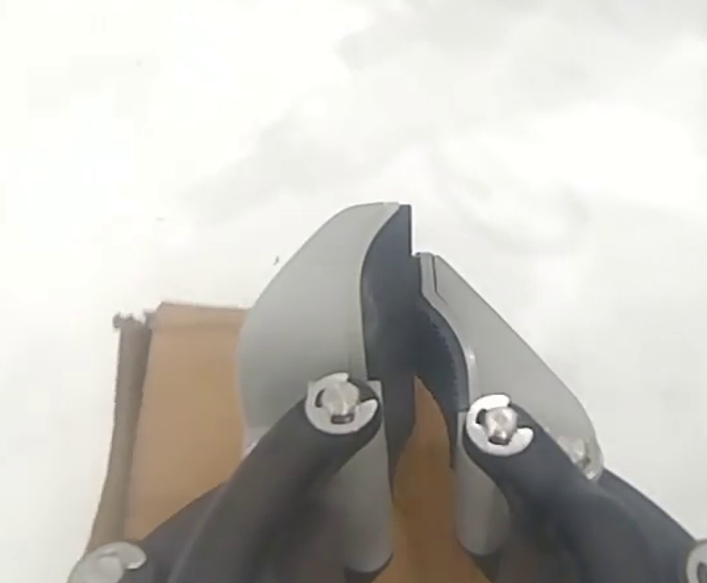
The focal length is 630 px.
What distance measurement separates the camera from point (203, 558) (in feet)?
0.24

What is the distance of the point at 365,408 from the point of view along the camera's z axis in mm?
86

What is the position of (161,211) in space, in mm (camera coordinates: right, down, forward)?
(-74, -31, 251)

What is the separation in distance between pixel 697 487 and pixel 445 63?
0.672 feet

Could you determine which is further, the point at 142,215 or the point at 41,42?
the point at 41,42

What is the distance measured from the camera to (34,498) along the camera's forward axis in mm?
212

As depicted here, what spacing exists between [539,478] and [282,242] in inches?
7.08

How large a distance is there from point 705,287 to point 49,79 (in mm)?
287

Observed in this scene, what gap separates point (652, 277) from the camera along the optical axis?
0.24m

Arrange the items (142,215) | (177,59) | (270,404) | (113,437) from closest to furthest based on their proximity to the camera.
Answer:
(270,404) → (113,437) → (142,215) → (177,59)

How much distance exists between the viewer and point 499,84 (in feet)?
0.92

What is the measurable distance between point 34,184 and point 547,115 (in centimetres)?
21.4

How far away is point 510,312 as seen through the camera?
0.782 ft

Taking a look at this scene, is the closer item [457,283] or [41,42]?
[457,283]

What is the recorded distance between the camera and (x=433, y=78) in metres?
0.28

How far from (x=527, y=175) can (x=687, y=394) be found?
0.11m

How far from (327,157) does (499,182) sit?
7.3 centimetres

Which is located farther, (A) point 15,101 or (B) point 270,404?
(A) point 15,101

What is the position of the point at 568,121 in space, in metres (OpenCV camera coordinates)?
(0.096, -0.076, 0.272)

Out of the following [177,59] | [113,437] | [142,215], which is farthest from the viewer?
[177,59]

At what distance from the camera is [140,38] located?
0.925 ft

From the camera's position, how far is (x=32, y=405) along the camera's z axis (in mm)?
223

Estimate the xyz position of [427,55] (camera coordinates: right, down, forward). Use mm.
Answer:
(34, -108, 284)
